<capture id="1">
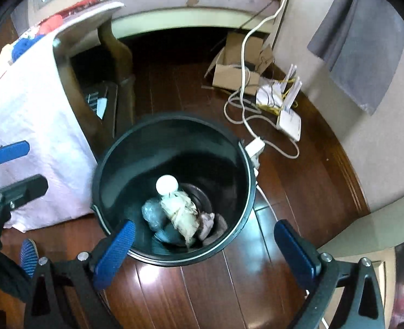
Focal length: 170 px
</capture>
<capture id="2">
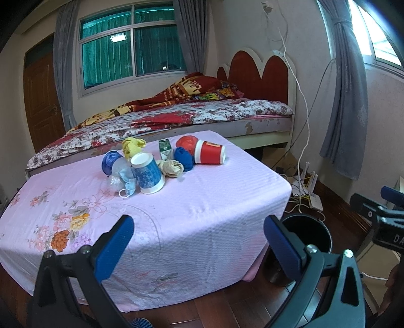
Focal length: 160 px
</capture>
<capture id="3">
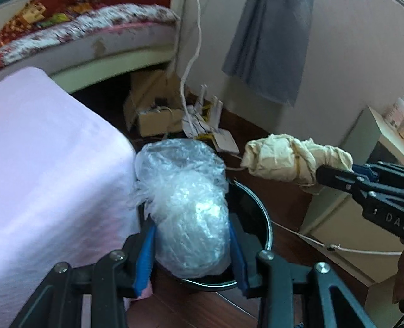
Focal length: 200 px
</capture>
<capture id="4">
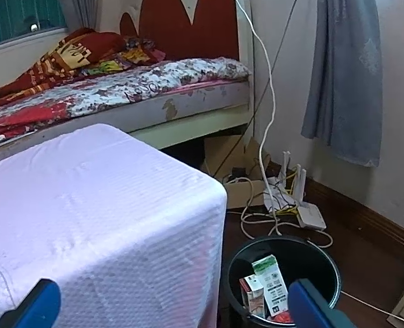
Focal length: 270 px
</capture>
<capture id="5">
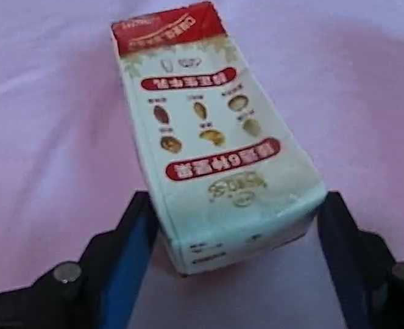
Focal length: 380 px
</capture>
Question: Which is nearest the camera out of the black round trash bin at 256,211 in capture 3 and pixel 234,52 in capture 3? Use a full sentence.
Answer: Checking the black round trash bin at 256,211 in capture 3 against pixel 234,52 in capture 3, the one with less depth is the black round trash bin at 256,211 in capture 3.

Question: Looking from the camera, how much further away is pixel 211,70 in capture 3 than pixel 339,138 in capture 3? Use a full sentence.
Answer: Behind pixel 339,138 in capture 3, at a greater camera distance, sits pixel 211,70 in capture 3, by 8.6 in.

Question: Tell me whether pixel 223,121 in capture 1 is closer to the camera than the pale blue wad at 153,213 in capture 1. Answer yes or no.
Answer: No

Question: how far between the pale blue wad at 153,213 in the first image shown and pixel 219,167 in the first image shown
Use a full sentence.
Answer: The distance of the pale blue wad at 153,213 in the first image shown from pixel 219,167 in the first image shown is about 7.7 in.

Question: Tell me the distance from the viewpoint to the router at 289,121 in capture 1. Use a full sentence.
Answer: By my estimate, the router at 289,121 in capture 1 is 23.0 in from the camera.

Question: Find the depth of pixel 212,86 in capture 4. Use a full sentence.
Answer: The camera sees pixel 212,86 in capture 4 at a depth of 42.6 in.

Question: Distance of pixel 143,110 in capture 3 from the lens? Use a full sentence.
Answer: The distance from the camera to pixel 143,110 in capture 3 comes out to 37.1 in.

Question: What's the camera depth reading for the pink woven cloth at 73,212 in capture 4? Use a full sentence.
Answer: Along the camera's viewing axis, the pink woven cloth at 73,212 in capture 4 is 14.2 in out.

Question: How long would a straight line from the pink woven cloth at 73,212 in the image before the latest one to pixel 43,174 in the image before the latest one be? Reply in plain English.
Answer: Straight-line distance, the pink woven cloth at 73,212 in the image before the latest one to pixel 43,174 in the image before the latest one: 7.9 in.

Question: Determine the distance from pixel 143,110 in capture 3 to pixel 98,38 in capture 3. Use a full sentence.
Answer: Pixel 143,110 in capture 3 and pixel 98,38 in capture 3 sit about 18.1 in from each other.

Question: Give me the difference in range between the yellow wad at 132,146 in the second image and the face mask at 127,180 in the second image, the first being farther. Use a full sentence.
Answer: Subtracting the depth of the face mask at 127,180 in the second image from that of the yellow wad at 132,146 in the second image gives 4.2 in.

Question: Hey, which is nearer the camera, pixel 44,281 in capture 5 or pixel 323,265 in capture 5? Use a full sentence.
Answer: For pixel 44,281 in capture 5 versus pixel 323,265 in capture 5, closer to the camera is pixel 44,281 in capture 5.

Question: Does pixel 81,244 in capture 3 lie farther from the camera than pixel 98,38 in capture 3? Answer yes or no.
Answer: No

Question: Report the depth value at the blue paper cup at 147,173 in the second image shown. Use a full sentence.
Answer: The distance from the camera to the blue paper cup at 147,173 in the second image shown comes out to 13.3 in.

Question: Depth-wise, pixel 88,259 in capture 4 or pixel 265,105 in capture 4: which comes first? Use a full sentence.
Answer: When pixel 88,259 in capture 4 and pixel 265,105 in capture 4 are compared by distance to the camera, the closer is pixel 88,259 in capture 4.

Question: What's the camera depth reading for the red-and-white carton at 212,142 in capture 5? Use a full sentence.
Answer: The depth at the red-and-white carton at 212,142 in capture 5 is 4.7 in.

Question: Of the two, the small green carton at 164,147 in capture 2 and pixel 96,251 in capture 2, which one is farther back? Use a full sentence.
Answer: Measured from the camera, the farther of the small green carton at 164,147 in capture 2 and pixel 96,251 in capture 2 is the small green carton at 164,147 in capture 2.

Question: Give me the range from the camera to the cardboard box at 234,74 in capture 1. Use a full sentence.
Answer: Seen from the camera, the cardboard box at 234,74 in capture 1 lies at a depth of 25.0 in.

